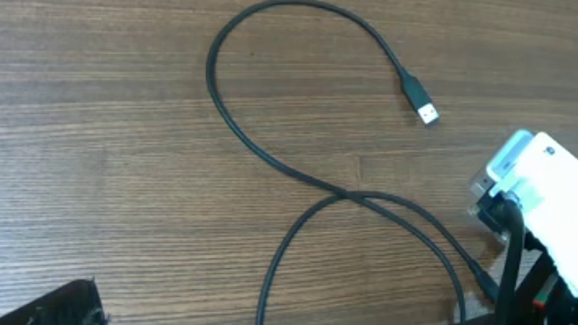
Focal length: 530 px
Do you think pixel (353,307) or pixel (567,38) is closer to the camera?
pixel (353,307)

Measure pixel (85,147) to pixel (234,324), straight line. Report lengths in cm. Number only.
13.8

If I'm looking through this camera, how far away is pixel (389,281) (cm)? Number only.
35.5

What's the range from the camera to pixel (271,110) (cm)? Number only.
37.1

